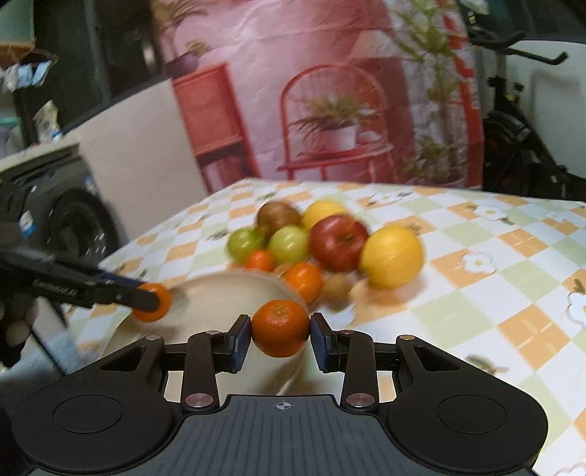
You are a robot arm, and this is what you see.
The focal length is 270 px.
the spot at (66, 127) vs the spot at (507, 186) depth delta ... 147 mm
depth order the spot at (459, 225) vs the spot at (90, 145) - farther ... the spot at (90, 145)
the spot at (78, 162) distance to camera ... 1047 mm
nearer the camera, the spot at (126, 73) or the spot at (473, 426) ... the spot at (473, 426)
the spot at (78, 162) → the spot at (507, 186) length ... 2098 mm
